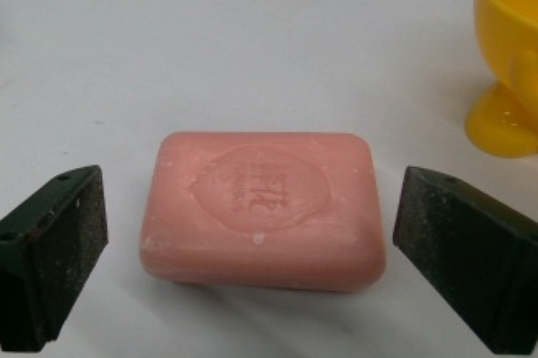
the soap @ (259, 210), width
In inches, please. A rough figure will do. Maybe 2 in.
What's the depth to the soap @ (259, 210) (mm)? Around 113 mm.
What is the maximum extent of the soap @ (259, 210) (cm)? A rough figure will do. Best guess, 7 cm.
